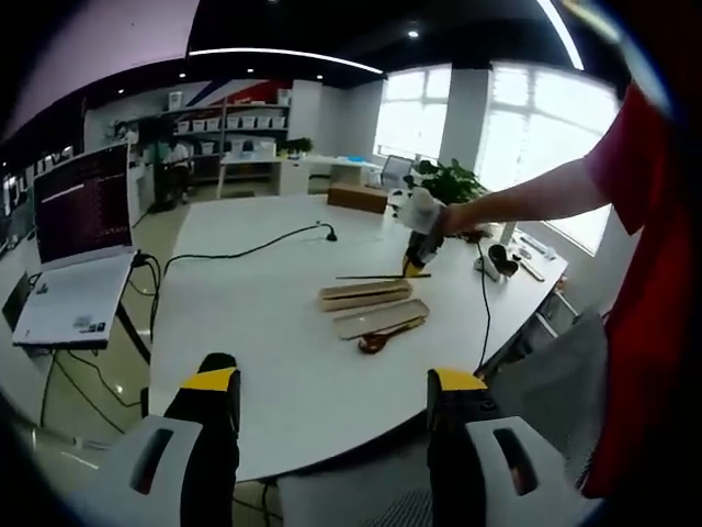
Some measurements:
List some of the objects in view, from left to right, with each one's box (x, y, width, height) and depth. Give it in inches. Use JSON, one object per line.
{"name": "white storage bin", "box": [192, 120, 13, 12], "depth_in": 161.2}
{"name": "white storage bin", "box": [206, 117, 13, 15], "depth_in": 166.5}
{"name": "white storage bin", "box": [226, 116, 14, 14], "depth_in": 173.9}
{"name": "white storage bin", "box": [241, 116, 16, 12], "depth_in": 179.6}
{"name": "white storage bin", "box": [278, 89, 14, 16], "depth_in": 181.3}
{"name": "green potted plant", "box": [281, 137, 33, 19], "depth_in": 131.0}
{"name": "brown cardboard box", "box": [327, 183, 60, 31], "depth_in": 45.5}
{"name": "gray office chair", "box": [381, 155, 33, 35], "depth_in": 121.9}
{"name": "green potted plant", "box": [404, 159, 81, 46], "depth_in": 41.1}

